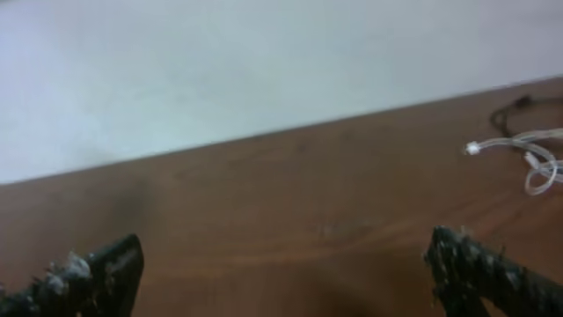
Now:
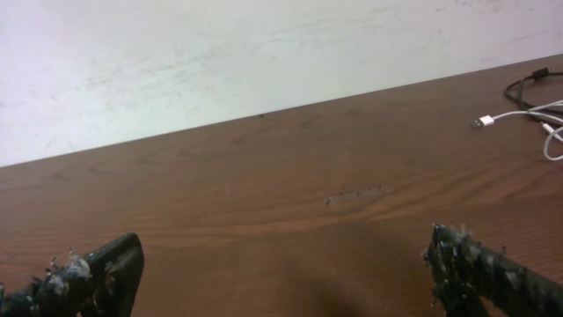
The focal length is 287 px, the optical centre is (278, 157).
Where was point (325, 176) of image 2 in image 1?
[320, 204]
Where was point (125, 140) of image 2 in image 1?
[120, 159]
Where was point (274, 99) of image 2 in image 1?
[270, 120]
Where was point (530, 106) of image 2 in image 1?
[514, 133]
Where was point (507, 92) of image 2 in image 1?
[493, 119]
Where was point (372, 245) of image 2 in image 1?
[366, 278]
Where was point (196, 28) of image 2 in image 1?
[193, 52]
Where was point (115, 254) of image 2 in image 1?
on the gripper
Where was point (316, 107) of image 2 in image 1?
[310, 129]
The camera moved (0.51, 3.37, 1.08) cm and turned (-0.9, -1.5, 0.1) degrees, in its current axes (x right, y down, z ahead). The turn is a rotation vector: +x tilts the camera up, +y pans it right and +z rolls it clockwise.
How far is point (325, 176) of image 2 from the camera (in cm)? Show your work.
In image 1: (320, 204)
Lens distortion: small
Without the rotation = (320, 204) rotated by (0.9, 1.5, -0.1) degrees = (328, 199)
Shift in y = 199 - 176 = 23 px
Pixels from centre = 199 - 157 = 42 px
Depth = (focal length * move down - pixels from centre * move ahead) / shift = (287 * 3.37 - 42 * 1.08) / 23 = (967.19 - 45.36) / 23 = 921.83 / 23 = 40.1 cm
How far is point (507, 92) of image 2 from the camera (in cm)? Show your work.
In image 1: (493, 119)
Lens distortion: small
Without the rotation = (493, 119) rotated by (0.9, 1.5, -0.1) degrees = (505, 113)
Shift in y = 113 - 92 = 21 px
Pixels from centre = 113 - 157 = -44 px
Depth = (focal length * move down - pixels from centre * move ahead) / shift = (287 * 3.37 - (-44) * 1.08) / 21 = (967.19 - (-47.52)) / 21 = 1014.71 / 21 = 48.3 cm
